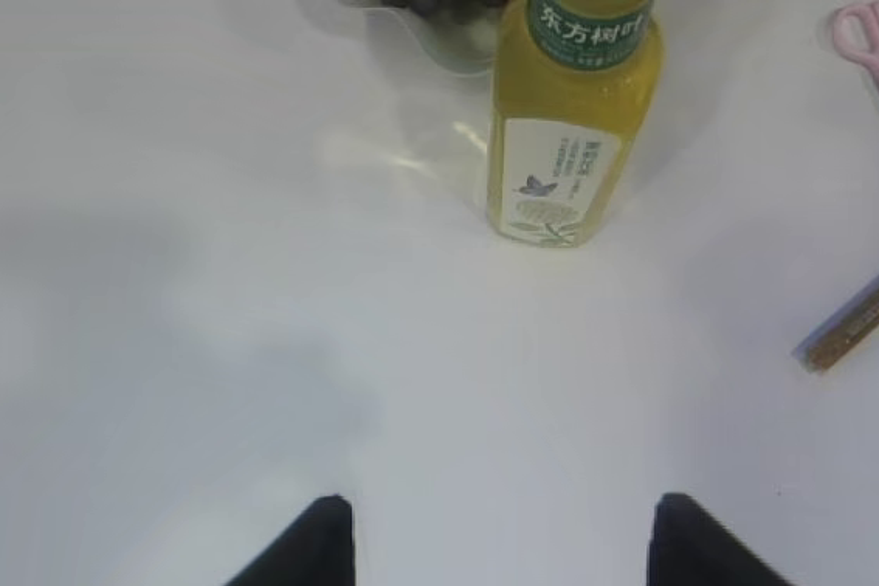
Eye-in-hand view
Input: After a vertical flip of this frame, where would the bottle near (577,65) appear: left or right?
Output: Right
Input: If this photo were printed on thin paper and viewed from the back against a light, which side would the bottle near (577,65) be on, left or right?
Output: Left
